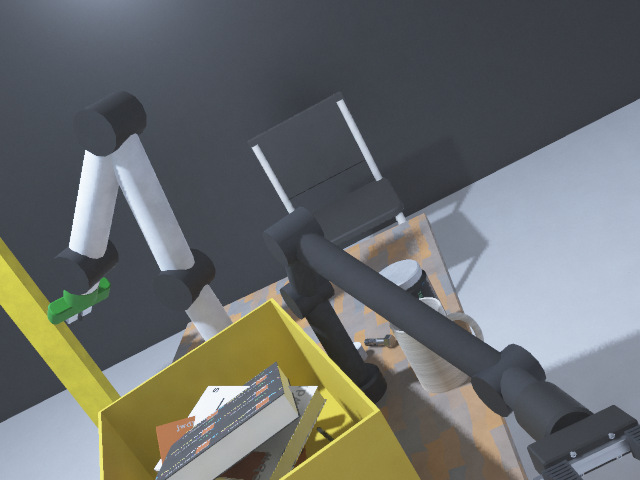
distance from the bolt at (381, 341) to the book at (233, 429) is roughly 43.7 cm
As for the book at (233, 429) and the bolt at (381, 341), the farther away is the bolt.
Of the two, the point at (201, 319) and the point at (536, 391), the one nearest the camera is the point at (536, 391).
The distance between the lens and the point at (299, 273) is 82.9 cm.
